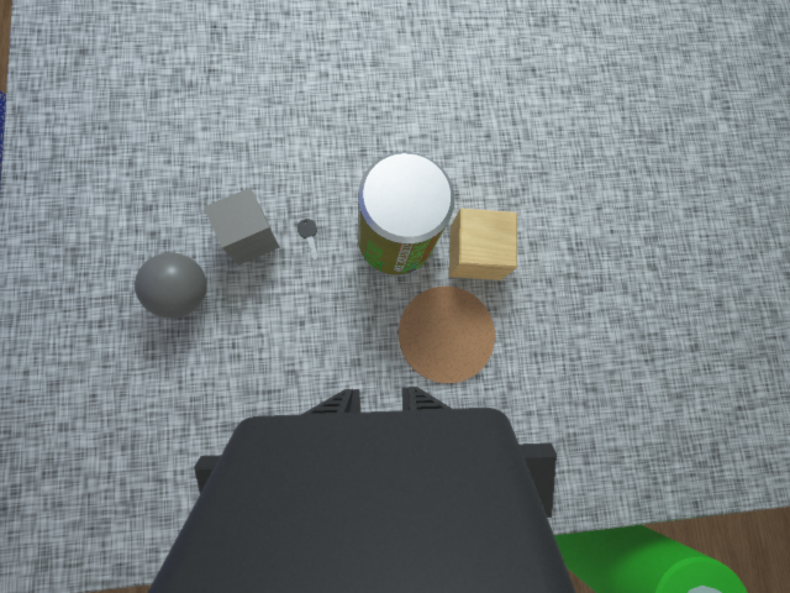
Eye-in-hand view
The gripper is lined up with the can once it moves 10 millimetres to the right and 38 millimetres up.
The alignment correction needed for the cube @ column 483, row 243 in the gripper's own frame is 82 millimetres to the right and 1 millimetre up.
Getting the TCP in line with the block @ column 241, row 226 takes 123 millimetres to the left and 20 millimetres up.
In this image, the ball sits on the gripper's left.
In the end effector's own frame, reaching the key takes a move of 78 millimetres to the left, 1 millimetre up and 296 millimetres forward.
